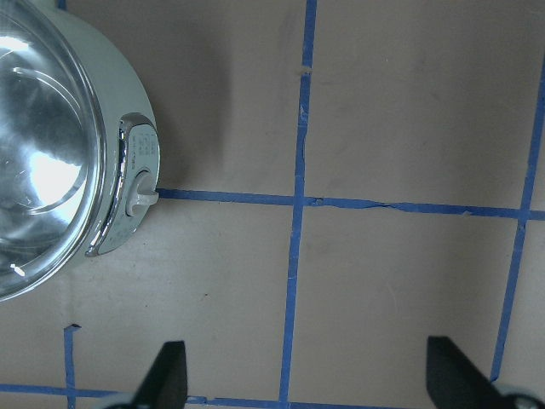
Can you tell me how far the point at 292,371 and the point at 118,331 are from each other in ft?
0.65

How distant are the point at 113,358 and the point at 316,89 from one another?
0.37 metres

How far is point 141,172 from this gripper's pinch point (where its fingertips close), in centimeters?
21.4

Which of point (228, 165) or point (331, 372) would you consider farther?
point (331, 372)

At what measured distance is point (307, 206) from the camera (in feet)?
1.36

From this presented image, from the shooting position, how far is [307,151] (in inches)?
15.89

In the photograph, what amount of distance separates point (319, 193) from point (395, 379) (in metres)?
0.23

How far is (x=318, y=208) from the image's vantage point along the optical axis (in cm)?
41.4

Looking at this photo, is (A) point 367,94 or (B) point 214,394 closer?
(A) point 367,94

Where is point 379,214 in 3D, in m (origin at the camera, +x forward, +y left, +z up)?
(0.414, -0.110, -0.010)

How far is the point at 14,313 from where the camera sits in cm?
43.7

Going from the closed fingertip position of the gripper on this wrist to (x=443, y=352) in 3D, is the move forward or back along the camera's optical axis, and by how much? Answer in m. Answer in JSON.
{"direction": "back", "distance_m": 0.029}

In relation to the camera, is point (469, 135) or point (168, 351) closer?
point (168, 351)

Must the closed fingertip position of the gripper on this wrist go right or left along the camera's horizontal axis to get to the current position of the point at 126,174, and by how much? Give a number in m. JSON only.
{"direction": "left", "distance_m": 0.122}

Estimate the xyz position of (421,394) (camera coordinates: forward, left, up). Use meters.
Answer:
(0.451, -0.168, -0.217)

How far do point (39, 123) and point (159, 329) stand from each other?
243 millimetres

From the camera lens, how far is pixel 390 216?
415mm

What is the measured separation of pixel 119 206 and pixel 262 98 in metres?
0.18

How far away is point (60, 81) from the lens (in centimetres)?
34.5

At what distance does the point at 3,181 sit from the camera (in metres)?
0.36

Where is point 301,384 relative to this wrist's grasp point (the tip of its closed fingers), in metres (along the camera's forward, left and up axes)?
(0.289, -0.019, -0.147)

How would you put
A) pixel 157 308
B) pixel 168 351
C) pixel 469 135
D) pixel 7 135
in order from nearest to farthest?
pixel 168 351 < pixel 7 135 < pixel 469 135 < pixel 157 308

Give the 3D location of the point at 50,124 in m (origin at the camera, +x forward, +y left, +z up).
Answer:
(0.361, 0.205, 0.073)

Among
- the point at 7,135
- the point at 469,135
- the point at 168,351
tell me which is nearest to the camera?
the point at 168,351

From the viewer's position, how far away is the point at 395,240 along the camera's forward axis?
0.42 meters

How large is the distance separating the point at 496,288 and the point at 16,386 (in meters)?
0.55

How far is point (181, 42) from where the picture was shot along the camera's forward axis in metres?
0.39
